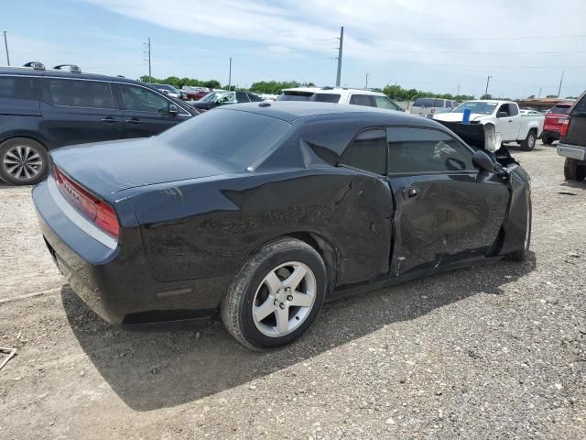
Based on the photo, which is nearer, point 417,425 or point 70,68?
point 417,425

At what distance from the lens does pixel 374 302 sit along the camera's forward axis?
12.5 ft

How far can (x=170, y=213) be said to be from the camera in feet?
8.22

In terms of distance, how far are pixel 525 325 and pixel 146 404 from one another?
273cm

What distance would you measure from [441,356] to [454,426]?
0.67 m

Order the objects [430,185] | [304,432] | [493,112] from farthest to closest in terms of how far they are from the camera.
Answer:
[493,112], [430,185], [304,432]

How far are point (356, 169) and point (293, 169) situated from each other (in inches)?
21.2

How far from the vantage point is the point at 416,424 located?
8.24 ft

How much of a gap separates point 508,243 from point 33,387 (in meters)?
4.00

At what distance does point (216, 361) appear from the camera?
295 centimetres

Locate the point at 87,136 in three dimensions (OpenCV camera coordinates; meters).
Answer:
(-3.24, -1.32, 7.61)

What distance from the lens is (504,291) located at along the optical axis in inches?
165

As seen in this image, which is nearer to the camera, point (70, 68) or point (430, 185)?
point (430, 185)

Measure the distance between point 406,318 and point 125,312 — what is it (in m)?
2.05

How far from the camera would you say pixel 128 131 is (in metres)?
7.97

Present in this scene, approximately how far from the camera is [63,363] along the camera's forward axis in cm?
283

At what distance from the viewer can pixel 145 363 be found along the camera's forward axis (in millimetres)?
2896

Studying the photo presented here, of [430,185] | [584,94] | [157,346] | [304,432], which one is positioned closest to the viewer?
[304,432]

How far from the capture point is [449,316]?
12.1ft

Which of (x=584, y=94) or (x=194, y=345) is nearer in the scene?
(x=194, y=345)

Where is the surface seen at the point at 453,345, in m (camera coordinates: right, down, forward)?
(1.09, 0.85, 3.29)

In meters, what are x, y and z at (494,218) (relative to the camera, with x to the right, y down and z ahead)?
(1.81, -0.01, 4.33)

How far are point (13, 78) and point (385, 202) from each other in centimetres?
634
